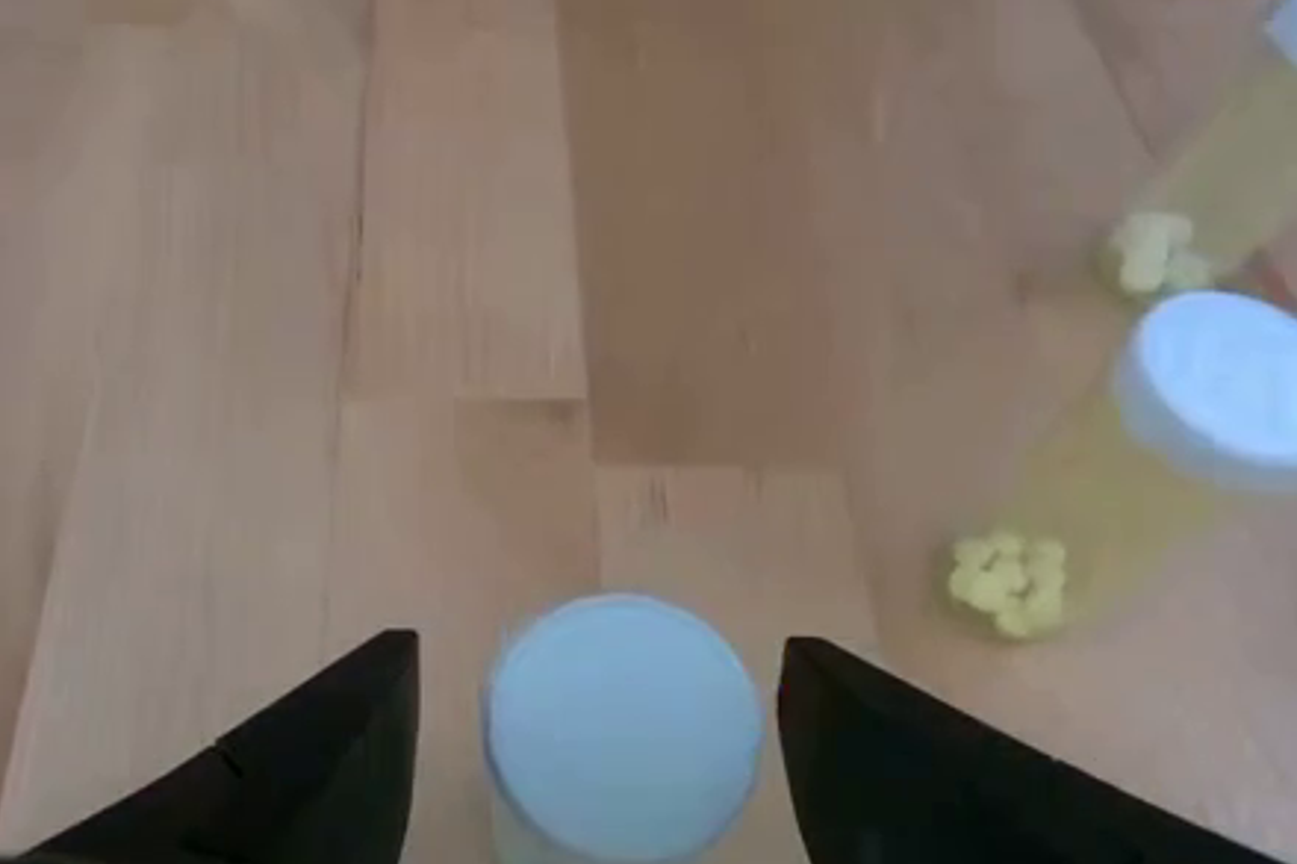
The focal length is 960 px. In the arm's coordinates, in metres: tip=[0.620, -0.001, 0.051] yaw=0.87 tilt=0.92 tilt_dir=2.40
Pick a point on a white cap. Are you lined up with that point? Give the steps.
White cap: at (620, 738)
Going straight down, the gripper lands at: (604, 682)
Error right in the image: about -0.002 m
Error up in the image: about -0.013 m
Image right, in the arm's axes = (cos(yaw), sin(yaw)) = (cos(0.87), sin(0.87)) = (0.645, 0.764)
Image up, in the arm's axes = (-sin(yaw), cos(yaw)) = (-0.764, 0.645)
Move = error right * image right + error up * image up = -0.002 * (0.645, 0.764) + (-0.013) * (-0.764, 0.645) = (0.009, -0.010) m
New position = tip + move = (0.620, -0.001) + (0.009, -0.010) = (0.629, -0.011) m
Distance to move = sqrt(0.009^2 + (-0.010)^2) = 0.013 m
Lined up (within 0.02 m)? 0.013 < 0.02, so yes
